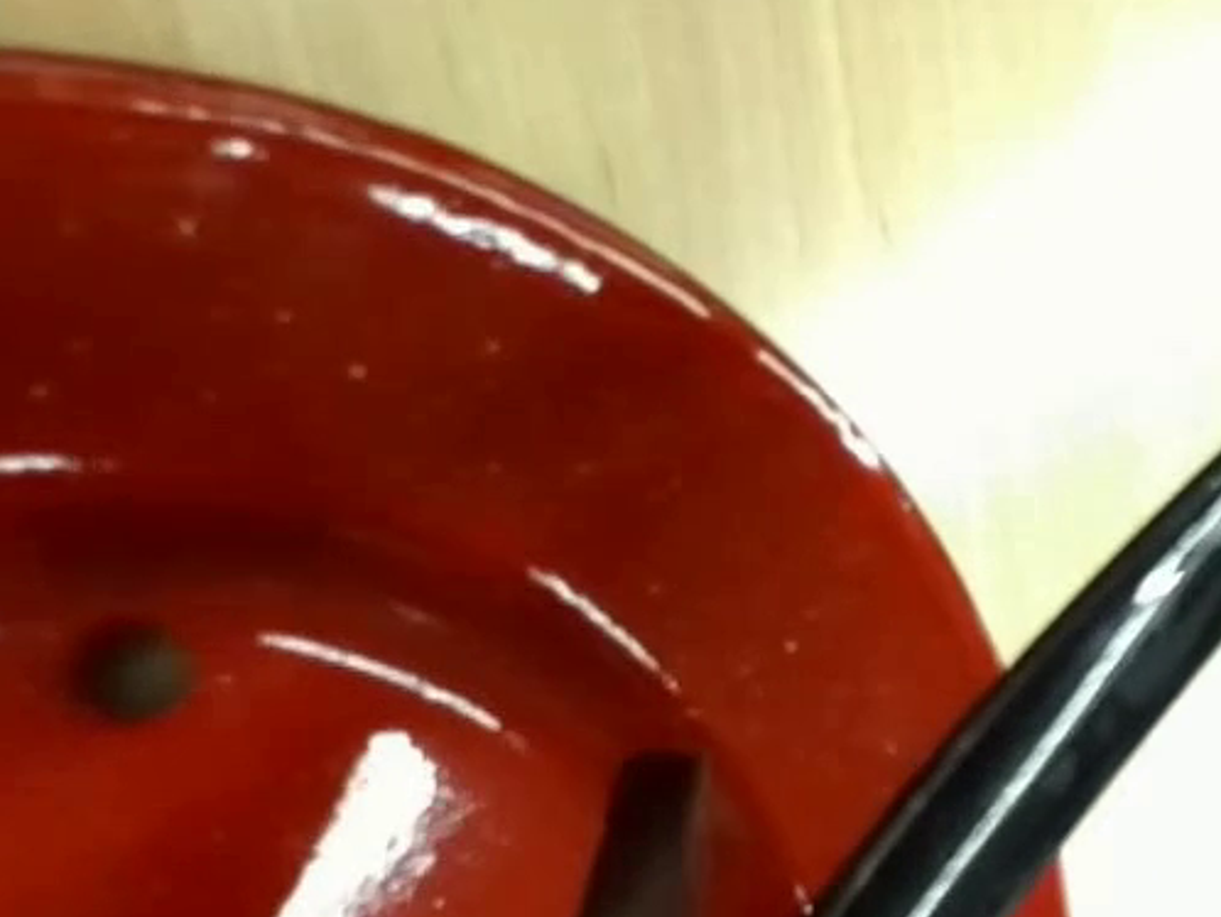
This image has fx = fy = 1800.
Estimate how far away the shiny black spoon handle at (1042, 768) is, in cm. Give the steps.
True size ≈ 1.4 cm
Edge pixels: (972, 714), (1092, 807)
Size in pixels = √((1092 - 972)² + (807 - 714)²) = 152 px
Depth = focal length · true size / size in pixels = 1800 · 1.4 / 152 = 16.6 cm
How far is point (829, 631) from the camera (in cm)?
20.6
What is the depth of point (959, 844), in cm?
15.8
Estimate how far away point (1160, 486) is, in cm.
27.6
